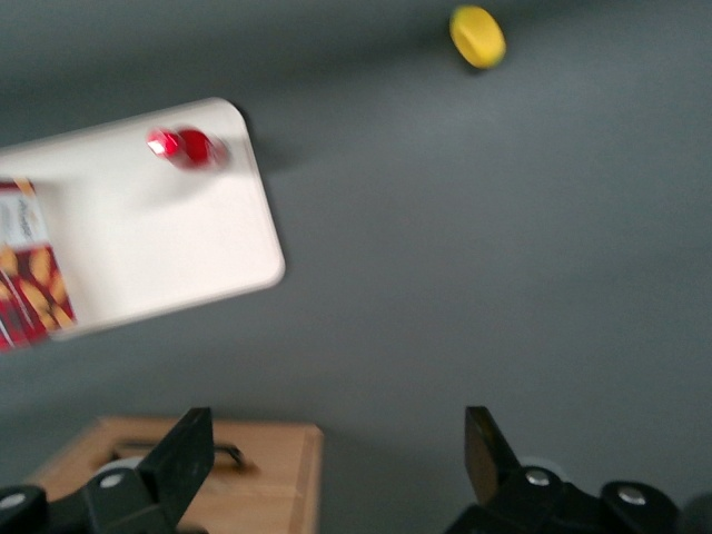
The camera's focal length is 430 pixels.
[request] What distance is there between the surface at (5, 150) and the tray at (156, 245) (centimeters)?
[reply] 23.2 cm.
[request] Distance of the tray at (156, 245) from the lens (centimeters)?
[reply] 61.4 cm.
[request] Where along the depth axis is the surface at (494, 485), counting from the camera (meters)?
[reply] 0.105 m.
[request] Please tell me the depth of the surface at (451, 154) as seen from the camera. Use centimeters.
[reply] 62.4 cm.
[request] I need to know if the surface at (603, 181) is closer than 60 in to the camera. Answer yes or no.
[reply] Yes.
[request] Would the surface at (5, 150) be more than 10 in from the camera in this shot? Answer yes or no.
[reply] Yes.
